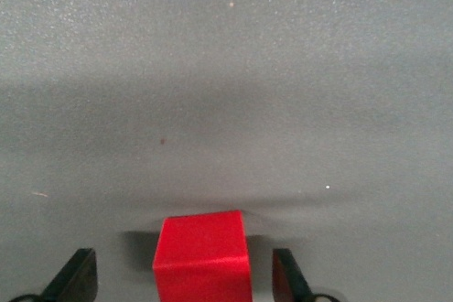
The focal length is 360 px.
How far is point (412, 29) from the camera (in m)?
0.140
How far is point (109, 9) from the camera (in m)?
0.137
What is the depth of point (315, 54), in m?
0.142
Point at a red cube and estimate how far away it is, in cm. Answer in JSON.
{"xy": [205, 272], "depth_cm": 12.6}
